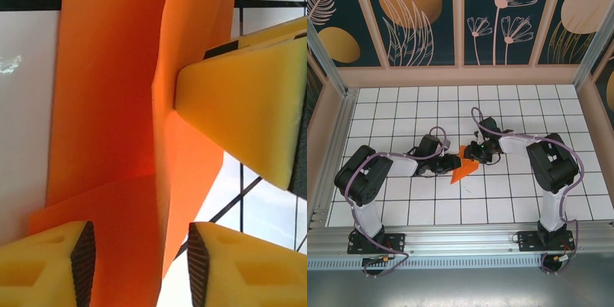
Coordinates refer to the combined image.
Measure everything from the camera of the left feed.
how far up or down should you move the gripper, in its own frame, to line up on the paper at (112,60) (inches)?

up: 1.6 in

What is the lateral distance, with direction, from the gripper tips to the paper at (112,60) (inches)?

left: 0.3 in

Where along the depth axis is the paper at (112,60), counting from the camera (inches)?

~4.0 in

